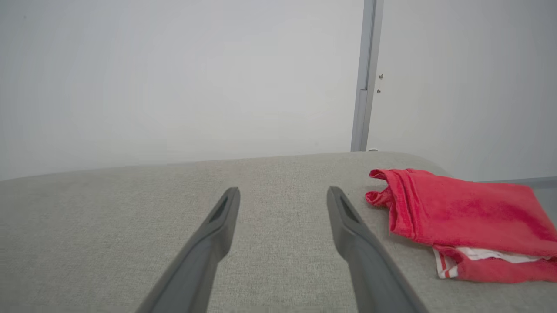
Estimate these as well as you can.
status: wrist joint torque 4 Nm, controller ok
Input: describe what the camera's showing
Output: Two dark gripper fingers point out over a grey-beige surface with a folded red cloth on the right and a white wall behind.
Input: Distance from camera: which is greater, the garment seen at x=461, y=217 or the point seen at x=365, y=78?
Output: The point seen at x=365, y=78.
Input: Please estimate how far pixel x=339, y=11 lies from the point seen at x=365, y=78. Report lengths in cm.
Output: Roughly 19.2 cm.
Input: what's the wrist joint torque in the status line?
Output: The wrist joint torque is 4 Nm.
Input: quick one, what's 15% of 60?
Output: 9
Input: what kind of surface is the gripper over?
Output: It's a flat, grey-beige surface with a fabric-like texture.
Input: Who's farther from the camera here, pixel x=478, y=19 or pixel x=50, y=27?
Output: Pixel x=478, y=19.
